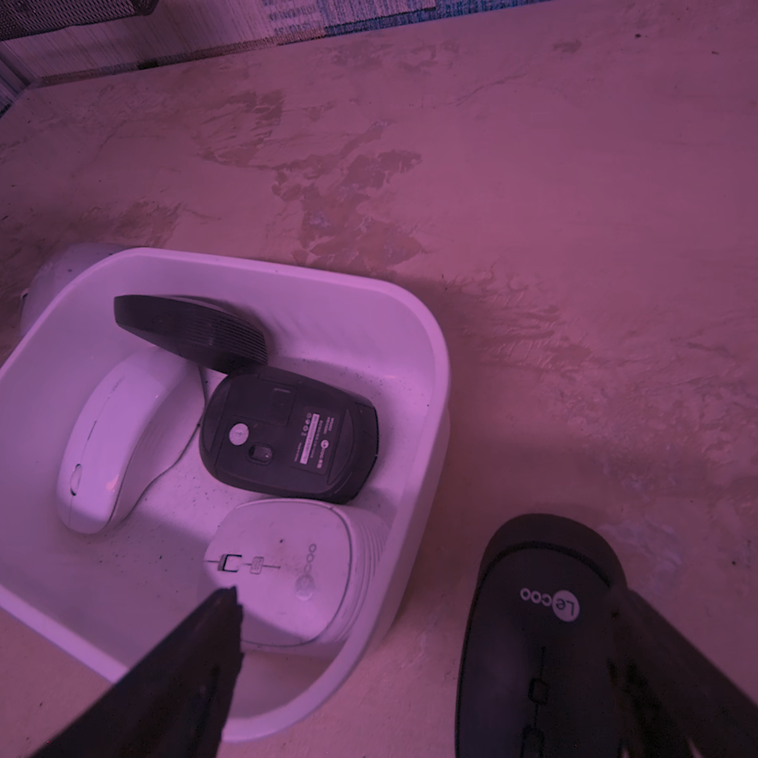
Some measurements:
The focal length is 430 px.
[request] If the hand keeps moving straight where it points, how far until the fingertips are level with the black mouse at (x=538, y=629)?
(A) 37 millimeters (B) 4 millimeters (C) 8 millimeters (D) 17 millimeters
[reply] (A)
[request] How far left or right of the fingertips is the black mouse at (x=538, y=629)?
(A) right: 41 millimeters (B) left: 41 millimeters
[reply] (A)
